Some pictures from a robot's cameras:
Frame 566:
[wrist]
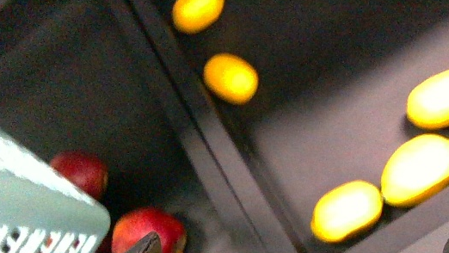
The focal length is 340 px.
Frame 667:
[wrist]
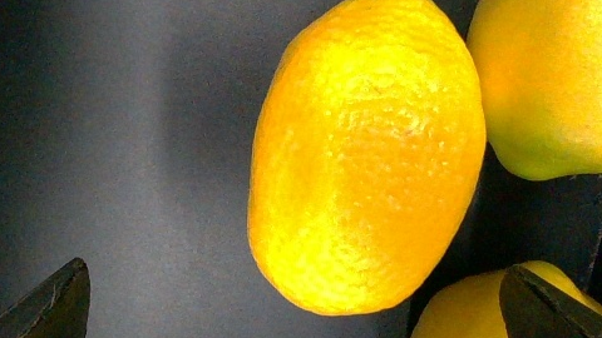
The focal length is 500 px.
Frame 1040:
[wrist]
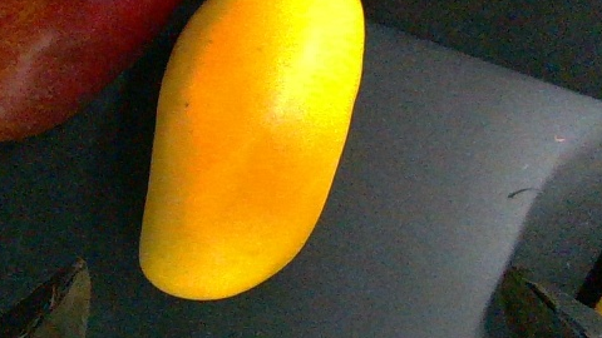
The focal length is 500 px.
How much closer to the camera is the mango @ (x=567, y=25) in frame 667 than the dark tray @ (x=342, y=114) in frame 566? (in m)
0.335
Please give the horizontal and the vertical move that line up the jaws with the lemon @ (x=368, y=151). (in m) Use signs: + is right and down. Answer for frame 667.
0.015, -0.022
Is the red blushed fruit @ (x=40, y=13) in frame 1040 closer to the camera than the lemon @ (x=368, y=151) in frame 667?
No.
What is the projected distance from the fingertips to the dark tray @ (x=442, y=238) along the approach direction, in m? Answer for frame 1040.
0.074
